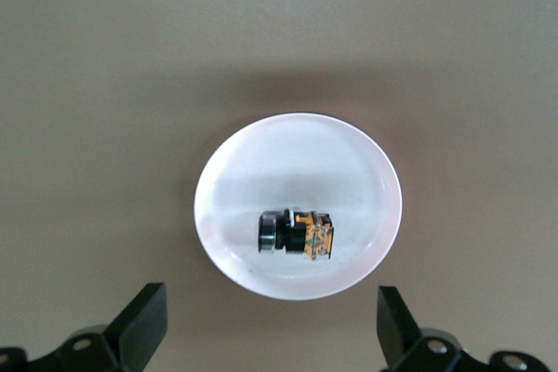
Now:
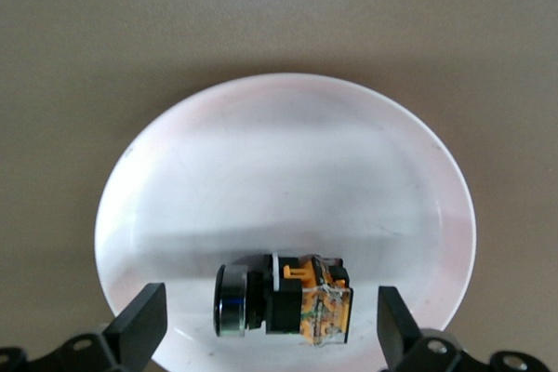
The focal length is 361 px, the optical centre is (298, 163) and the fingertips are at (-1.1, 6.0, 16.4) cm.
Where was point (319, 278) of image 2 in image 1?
[315, 222]
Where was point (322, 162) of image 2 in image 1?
[317, 158]
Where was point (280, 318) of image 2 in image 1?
[293, 243]
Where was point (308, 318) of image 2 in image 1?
[309, 243]
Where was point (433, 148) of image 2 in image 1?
[379, 153]
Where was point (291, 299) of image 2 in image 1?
[300, 232]
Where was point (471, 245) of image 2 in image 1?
[400, 208]
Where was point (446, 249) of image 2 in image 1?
[387, 209]
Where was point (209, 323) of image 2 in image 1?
[252, 249]
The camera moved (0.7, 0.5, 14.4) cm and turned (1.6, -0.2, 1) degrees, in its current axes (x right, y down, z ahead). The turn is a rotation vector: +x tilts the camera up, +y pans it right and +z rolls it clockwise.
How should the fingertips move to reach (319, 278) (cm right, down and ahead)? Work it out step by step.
Same point in image 1: (315, 222)
Lens distortion: small
With the camera's turn undone = (315, 222) rotated by (-1.6, 0.2, -1) degrees = (317, 232)
Shift in y = 232 − 278 = -46 px
Pixels from centre = 232 − 163 = 69 px
Depth = (focal length × move down − pixels from centre × move ahead) / shift = (361 × 0.5 − 69 × 14.4) / (-46) = (180.5 − 993.6) / (-46) = -813.1 / (-46) = 17.7 cm
Right of the camera = (x − centre x) × depth / focal length = (319 − 298) × 17.7 / 361 = 1.0 cm
Down from the camera = (y − centre y) × depth / focal length = (278 − 163) × 17.7 / 361 = 5.6 cm
From the fingertips = (right, down, depth) − fingertips = (1.0, 5.6, 17.7) − (-1.1, 6.0, 16.4) = (2.1, -0.4, 1.3) cm
Between the fingers? maybe
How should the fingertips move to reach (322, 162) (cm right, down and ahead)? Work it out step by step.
Same point in image 1: (317, 158)
Lens distortion: small
With the camera's turn undone = (317, 158) rotated by (-1.6, 0.2, -1) degrees = (318, 168)
Shift in y = 168 − 162 = 6 px, too small to triangulate
Estimated depth ≈ 17.9 cm
Right of the camera = (x − centre x) × depth / focal length = (322 − 298) × 17.9 / 361 = 1.2 cm
Down from the camera = (y − centre y) × depth / focal length = (162 − 163) × 17.9 / 361 = 0.0 cm
From the fingertips = (right, down, depth) − fingertips = (1.2, 0.0, 17.9) − (-1.1, 6.0, 16.4) = (2.3, -6.0, 1.5) cm
Between the fingers? no
